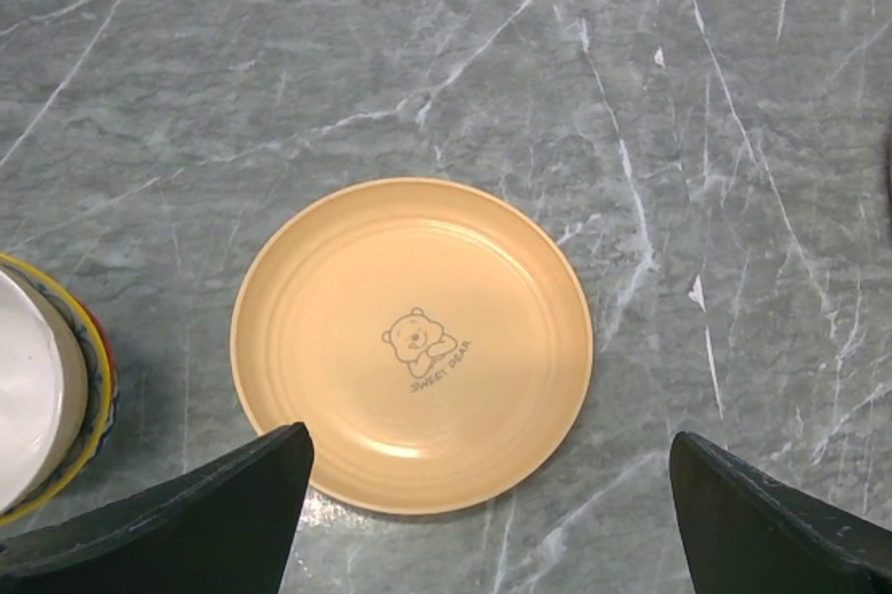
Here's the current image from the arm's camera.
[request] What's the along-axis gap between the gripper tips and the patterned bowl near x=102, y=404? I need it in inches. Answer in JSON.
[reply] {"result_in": 3.0}
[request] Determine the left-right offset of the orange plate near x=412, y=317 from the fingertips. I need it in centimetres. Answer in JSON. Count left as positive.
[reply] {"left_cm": 5.6}
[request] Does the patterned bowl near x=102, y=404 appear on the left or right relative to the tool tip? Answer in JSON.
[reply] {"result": "left"}
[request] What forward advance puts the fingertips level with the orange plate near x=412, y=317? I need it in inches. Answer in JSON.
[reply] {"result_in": 7.2}
